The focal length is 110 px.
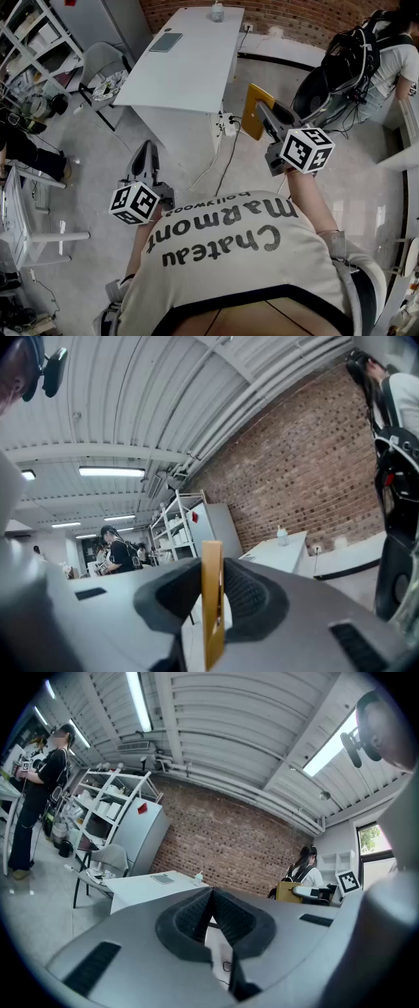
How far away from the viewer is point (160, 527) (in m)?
3.964

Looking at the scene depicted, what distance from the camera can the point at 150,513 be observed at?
483.9 cm

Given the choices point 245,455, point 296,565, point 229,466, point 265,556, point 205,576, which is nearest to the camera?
point 205,576

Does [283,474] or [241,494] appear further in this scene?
[241,494]

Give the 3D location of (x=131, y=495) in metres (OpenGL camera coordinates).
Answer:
(-2.472, 0.265, -3.236)

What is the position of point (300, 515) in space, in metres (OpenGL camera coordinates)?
(1.137, -0.142, -1.180)

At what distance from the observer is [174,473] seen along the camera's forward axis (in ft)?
8.792

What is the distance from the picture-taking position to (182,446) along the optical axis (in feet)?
7.458

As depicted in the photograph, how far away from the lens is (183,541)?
2.154 metres

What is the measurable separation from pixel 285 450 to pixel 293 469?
284 millimetres

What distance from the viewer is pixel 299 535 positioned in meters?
0.972

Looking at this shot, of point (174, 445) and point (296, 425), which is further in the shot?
point (174, 445)

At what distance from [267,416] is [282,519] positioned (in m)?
1.545

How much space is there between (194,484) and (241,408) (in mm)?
1953

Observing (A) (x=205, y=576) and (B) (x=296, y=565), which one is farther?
(B) (x=296, y=565)

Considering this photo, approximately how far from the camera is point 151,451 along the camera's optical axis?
6.281ft

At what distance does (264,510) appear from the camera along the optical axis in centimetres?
155.1

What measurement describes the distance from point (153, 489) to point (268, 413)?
313.3 cm

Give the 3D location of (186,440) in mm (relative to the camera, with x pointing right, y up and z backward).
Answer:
(-483, 1310, -2148)

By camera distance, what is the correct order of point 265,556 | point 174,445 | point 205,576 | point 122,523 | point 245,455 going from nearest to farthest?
1. point 205,576
2. point 265,556
3. point 245,455
4. point 174,445
5. point 122,523

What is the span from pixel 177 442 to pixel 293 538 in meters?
2.496

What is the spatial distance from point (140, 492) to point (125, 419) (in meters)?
2.462

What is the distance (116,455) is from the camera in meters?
1.588
